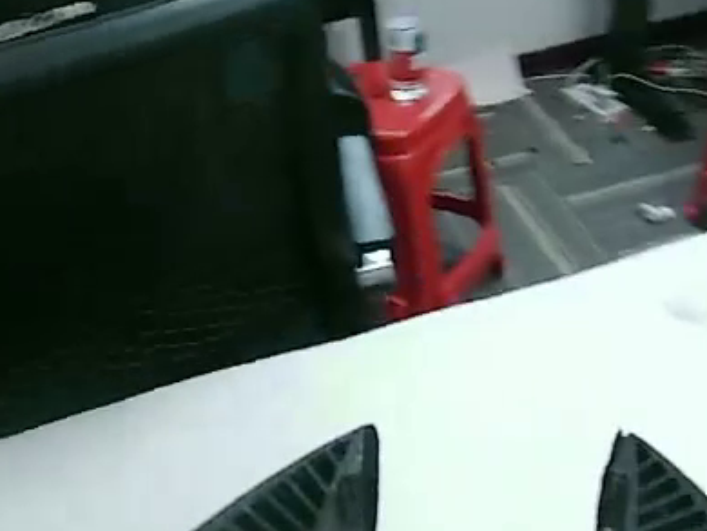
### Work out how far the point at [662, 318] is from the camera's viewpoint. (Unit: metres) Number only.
0.438

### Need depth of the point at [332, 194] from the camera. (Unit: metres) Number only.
0.603

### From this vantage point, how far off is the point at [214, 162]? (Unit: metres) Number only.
0.543

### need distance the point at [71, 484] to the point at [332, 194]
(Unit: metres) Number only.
0.272

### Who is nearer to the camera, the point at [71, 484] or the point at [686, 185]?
point at [71, 484]

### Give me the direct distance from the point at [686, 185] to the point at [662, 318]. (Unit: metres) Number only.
1.297

